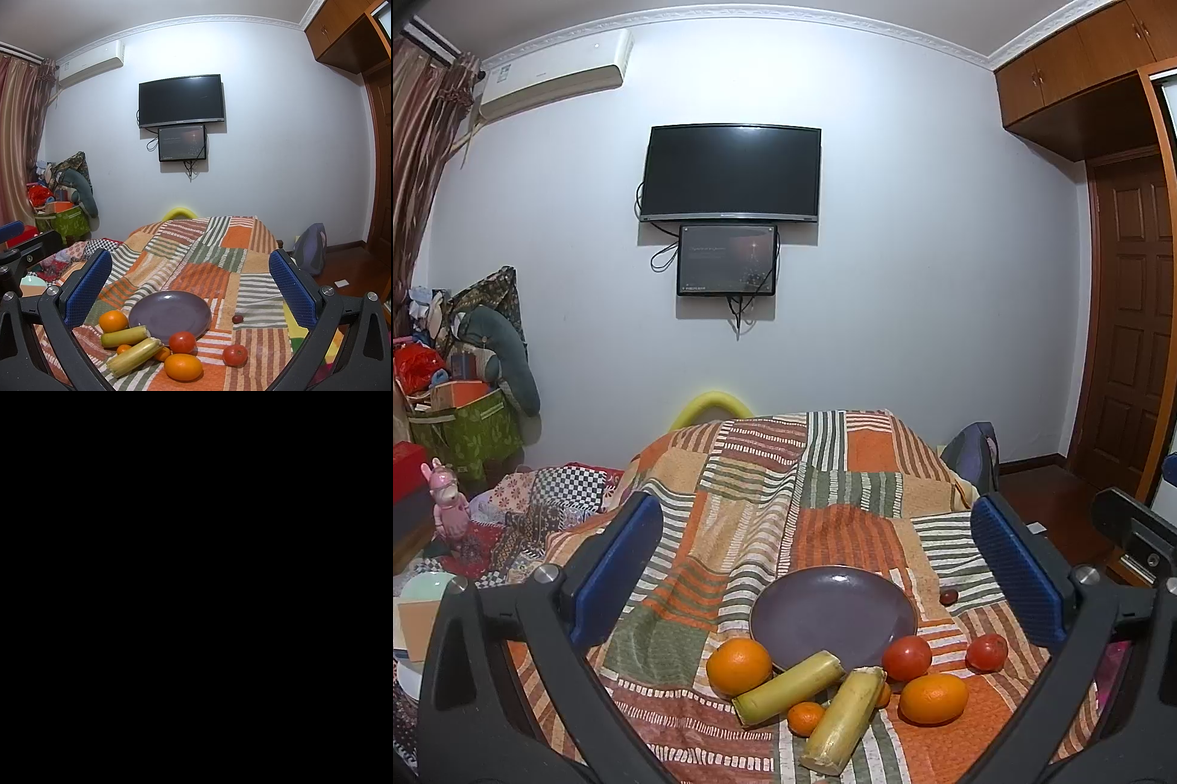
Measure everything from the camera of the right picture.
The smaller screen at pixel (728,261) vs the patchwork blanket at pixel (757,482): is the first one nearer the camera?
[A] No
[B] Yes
[A]
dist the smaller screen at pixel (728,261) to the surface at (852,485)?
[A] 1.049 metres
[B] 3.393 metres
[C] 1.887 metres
[A]
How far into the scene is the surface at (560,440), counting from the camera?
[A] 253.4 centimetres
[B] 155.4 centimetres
[B]
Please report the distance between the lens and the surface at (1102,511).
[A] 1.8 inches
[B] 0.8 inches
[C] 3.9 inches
[C]
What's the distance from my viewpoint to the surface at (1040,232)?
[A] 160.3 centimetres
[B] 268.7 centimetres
[A]
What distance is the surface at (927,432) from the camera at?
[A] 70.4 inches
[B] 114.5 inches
[A]
